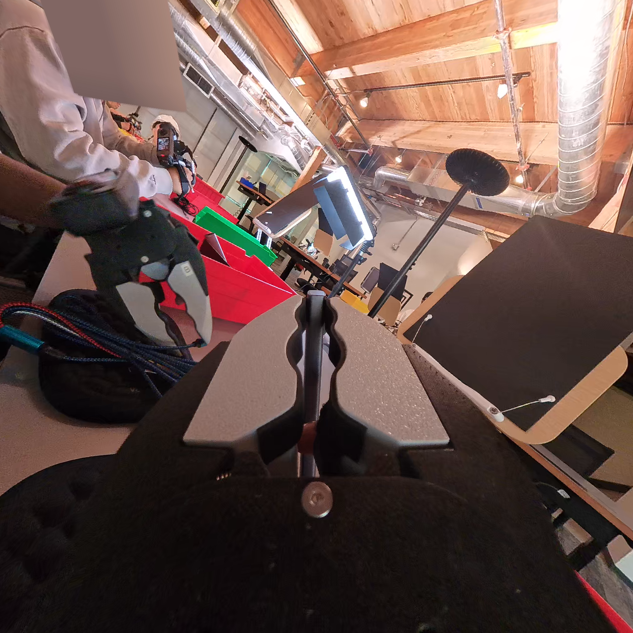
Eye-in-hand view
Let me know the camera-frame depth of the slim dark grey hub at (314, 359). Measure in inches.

About 5.3 in from the camera.

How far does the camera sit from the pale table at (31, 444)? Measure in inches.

Estimated at 6.6 in.

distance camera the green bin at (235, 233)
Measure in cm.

91.7 cm, roughly.

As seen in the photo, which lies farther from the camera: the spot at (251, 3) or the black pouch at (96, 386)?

Farther: the spot at (251, 3)

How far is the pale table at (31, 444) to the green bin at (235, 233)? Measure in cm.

Just about 84.0 cm.

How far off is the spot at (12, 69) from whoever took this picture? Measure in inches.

Somewhere near 19.6 in.

